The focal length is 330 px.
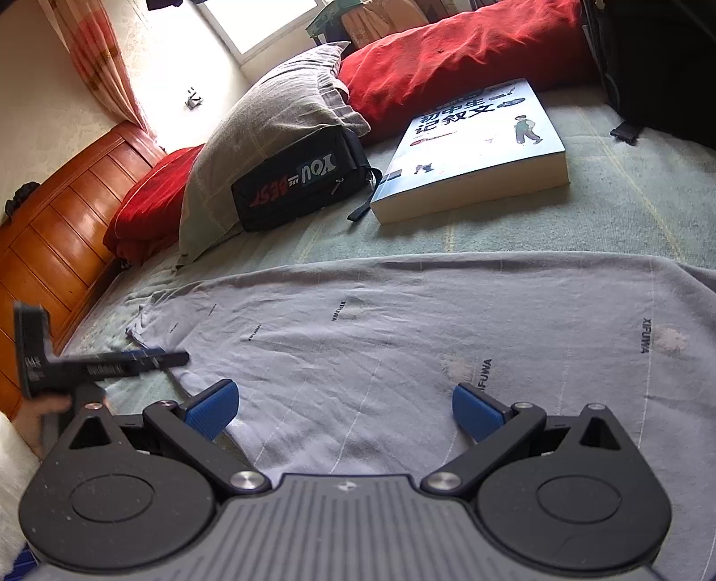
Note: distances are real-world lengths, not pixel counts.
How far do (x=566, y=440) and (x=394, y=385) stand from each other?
0.375 feet

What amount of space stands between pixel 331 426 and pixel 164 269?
0.64 meters

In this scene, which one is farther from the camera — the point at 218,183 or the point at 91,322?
the point at 91,322

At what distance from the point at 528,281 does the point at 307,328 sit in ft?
0.52

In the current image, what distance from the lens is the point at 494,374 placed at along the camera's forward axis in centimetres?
14.5

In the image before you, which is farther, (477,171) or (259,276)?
(259,276)

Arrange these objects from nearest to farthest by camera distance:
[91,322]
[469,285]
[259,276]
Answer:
[469,285] → [259,276] → [91,322]

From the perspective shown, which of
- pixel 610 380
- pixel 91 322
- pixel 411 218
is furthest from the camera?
pixel 91 322

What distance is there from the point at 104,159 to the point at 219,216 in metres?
1.19

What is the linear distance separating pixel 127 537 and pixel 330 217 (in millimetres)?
368

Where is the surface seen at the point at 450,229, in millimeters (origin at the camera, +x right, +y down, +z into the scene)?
(79, -60, 244)

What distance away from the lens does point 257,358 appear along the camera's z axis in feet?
0.84

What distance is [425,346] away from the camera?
7.12 inches

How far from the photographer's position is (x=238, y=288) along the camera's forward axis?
373 mm

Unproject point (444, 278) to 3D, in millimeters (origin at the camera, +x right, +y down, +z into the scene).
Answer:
(62, -18, 209)

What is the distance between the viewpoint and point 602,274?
0.14 m

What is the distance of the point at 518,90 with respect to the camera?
31.4 cm

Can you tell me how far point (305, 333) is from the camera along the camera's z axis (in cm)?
24.7

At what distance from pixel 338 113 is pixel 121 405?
0.48m

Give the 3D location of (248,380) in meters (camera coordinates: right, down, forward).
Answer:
(-0.075, 0.056, 0.241)

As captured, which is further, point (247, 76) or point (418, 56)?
point (247, 76)

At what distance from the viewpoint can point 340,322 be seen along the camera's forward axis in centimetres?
23.6

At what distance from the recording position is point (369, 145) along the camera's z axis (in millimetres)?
492
